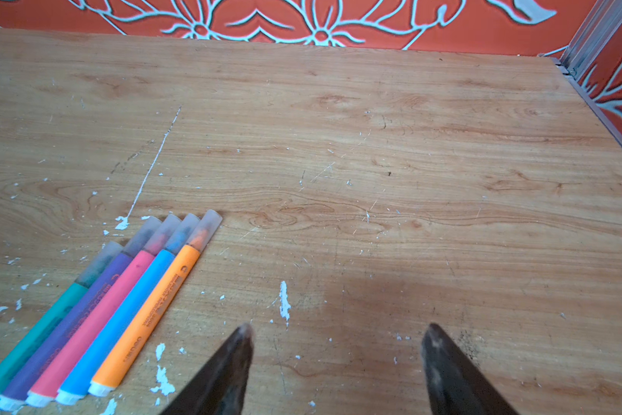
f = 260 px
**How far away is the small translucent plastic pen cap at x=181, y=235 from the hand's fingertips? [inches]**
Around 7 inches.

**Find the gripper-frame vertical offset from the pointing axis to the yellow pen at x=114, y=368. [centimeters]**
Down 9 centimeters.

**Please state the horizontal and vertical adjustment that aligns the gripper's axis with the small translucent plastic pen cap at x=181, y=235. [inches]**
Left 5 inches; down 2 inches.

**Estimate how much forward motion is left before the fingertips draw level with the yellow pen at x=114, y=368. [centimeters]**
Around 4 centimeters.

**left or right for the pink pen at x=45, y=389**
Left.

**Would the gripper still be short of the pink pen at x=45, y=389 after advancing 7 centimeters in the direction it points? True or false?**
False.

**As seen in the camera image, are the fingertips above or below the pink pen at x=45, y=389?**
Above.

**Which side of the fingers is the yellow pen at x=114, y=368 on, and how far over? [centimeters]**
Left 14 centimeters.

